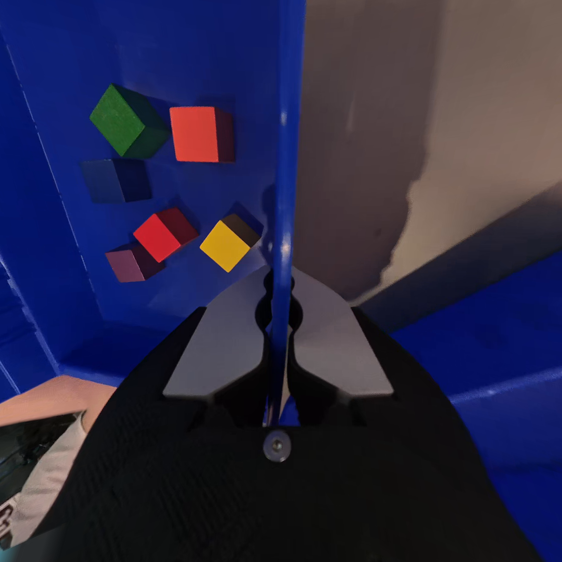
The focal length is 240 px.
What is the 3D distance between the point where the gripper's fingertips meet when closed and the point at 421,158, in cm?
12.7

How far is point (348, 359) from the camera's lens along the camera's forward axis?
74 mm

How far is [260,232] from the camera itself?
0.518 ft

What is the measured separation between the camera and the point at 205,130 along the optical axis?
0.120 m

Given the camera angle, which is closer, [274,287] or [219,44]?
[274,287]

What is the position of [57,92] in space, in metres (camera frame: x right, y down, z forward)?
(-0.140, -0.118, 0.148)

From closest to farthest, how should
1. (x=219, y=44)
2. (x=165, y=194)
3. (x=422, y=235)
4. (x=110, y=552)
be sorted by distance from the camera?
(x=110, y=552) < (x=219, y=44) < (x=165, y=194) < (x=422, y=235)

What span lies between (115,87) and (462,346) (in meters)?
0.242

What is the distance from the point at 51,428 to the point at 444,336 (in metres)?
5.356

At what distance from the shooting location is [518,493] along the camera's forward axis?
0.724 ft

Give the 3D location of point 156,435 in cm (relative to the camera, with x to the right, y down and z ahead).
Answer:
(-2.9, 3.6, 5.5)

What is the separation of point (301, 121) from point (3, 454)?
5287 millimetres

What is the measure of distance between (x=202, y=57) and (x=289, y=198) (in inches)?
4.67

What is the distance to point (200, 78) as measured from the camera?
12.9cm

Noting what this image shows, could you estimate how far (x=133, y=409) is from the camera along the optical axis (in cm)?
6.1

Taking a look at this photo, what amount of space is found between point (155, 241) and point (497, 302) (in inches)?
8.98

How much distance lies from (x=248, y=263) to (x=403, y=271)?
0.428ft

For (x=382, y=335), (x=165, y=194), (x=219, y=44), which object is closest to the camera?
(x=382, y=335)

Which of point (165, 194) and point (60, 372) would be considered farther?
point (60, 372)

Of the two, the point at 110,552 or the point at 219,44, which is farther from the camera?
the point at 219,44

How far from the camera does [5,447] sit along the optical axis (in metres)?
3.165

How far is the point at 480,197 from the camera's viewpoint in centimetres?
16.0

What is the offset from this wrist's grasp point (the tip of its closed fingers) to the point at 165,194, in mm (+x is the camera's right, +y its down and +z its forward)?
(-77, -53, 15)

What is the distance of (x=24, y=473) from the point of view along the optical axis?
3093 mm

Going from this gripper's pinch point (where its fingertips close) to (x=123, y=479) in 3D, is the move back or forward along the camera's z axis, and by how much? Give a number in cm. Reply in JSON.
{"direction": "back", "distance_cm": 10.0}

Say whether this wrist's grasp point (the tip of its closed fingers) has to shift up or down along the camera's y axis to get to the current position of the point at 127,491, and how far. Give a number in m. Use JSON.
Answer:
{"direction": "down", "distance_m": 0.045}

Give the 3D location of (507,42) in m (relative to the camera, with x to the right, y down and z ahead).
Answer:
(0.123, -0.130, 0.128)
